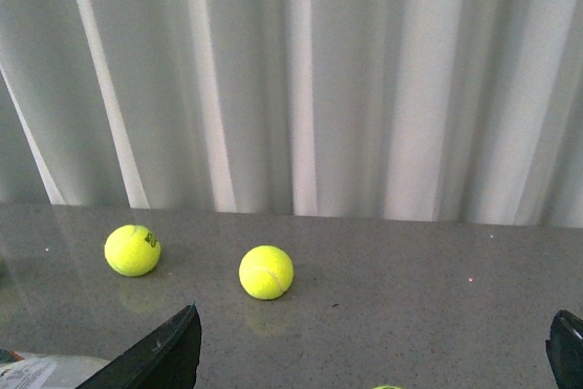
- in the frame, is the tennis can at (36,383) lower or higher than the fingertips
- Lower
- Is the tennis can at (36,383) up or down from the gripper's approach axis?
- Down
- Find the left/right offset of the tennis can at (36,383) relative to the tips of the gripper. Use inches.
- 9.5 inches left
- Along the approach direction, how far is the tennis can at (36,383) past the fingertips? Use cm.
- About 14.2 centimetres
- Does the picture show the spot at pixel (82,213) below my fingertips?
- No
